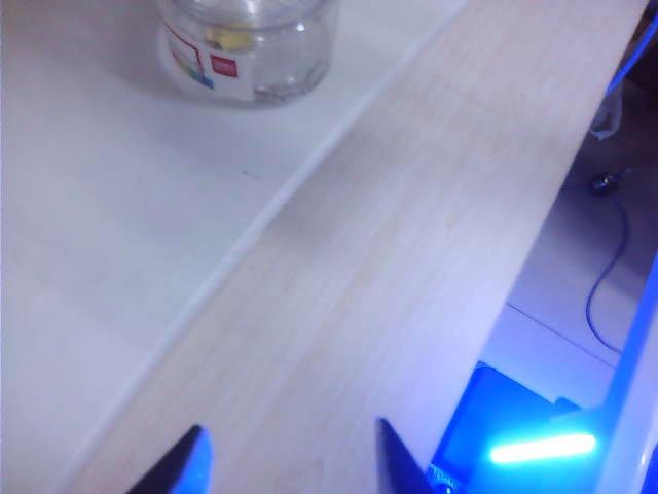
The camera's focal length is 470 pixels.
Query: Find the distance between the point at (260, 316) and the point at (320, 176). (Unit: inches)
Result: Looks like 4.3 in.
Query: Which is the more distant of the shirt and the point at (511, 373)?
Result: I can't find the shirt in this picture.
Query: Is the distance from the camera to the point at (506, 348) smaller than the distance from the camera to the point at (140, 346)? Yes or no?
Result: no
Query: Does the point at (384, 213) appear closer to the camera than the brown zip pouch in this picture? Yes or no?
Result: I don't see a brown zip pouch.
